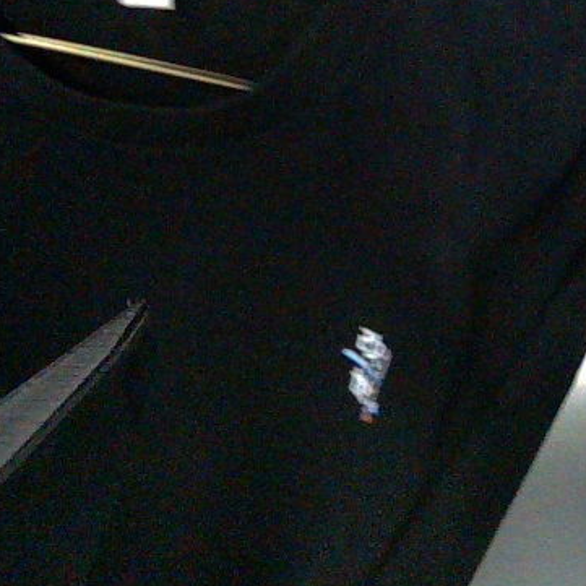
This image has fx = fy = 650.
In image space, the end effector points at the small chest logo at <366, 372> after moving down.
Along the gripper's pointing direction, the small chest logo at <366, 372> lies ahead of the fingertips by 13.0 cm.
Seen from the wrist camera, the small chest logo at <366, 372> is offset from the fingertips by 0.6 cm left.
